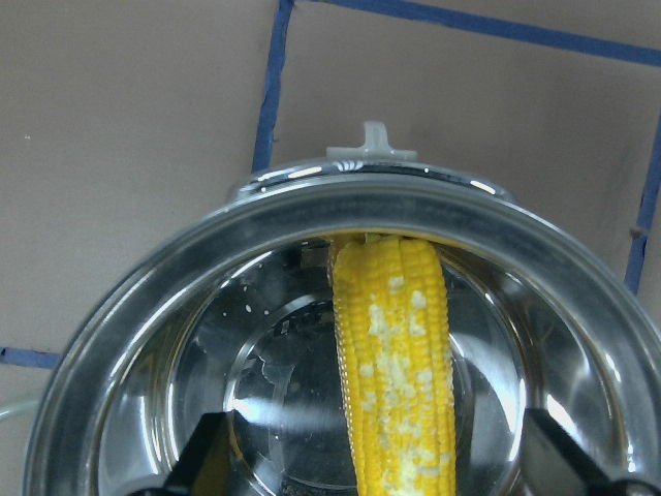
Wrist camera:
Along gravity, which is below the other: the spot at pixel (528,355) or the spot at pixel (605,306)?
the spot at pixel (528,355)
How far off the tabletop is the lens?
28.7 centimeters
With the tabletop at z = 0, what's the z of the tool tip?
13.4 centimeters
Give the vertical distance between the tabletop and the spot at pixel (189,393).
5.7 centimeters
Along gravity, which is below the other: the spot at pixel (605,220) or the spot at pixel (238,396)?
the spot at pixel (605,220)
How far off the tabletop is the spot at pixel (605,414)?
11.2 centimeters
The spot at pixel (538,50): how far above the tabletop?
0.0 centimeters
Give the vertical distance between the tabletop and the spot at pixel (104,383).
12.7 centimeters
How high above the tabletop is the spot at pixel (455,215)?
12.9 centimeters
